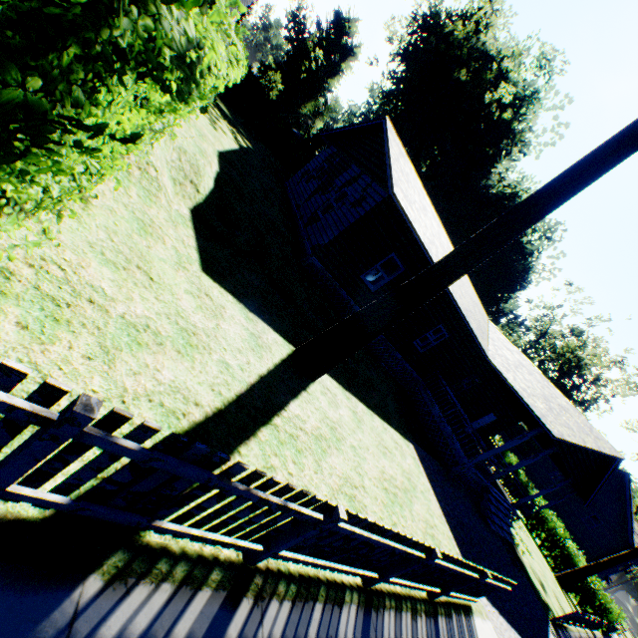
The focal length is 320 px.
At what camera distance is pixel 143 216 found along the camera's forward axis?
5832mm

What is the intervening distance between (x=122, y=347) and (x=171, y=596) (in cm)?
252

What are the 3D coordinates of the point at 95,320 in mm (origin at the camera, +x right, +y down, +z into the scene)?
(-2582, 17, 3680)

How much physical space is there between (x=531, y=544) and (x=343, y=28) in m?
78.9

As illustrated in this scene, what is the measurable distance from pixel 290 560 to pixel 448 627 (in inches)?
187

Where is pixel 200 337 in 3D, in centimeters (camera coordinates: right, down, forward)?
(-191, 30, 515)

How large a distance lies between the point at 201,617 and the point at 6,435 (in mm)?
2220

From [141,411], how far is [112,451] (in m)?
1.65

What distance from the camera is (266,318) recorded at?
7.77 metres

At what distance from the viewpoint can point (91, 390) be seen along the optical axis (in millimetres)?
3164

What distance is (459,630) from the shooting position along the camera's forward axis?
20.8 ft

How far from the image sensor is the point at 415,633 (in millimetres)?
5086

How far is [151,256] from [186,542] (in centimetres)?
419

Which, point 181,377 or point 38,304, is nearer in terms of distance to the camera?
point 38,304

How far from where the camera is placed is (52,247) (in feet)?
12.4

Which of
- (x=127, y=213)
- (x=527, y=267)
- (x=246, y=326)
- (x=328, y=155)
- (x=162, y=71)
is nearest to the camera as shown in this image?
(x=162, y=71)

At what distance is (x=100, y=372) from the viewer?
3.36 m

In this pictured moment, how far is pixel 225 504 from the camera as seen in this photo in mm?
2748

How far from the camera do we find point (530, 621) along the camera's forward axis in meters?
11.4

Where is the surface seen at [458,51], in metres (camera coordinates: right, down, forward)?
(12.99, -25.00, 29.80)

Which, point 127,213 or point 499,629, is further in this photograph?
point 499,629

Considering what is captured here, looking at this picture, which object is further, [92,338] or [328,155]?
[328,155]

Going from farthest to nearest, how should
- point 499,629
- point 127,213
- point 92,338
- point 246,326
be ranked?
point 499,629
point 246,326
point 127,213
point 92,338
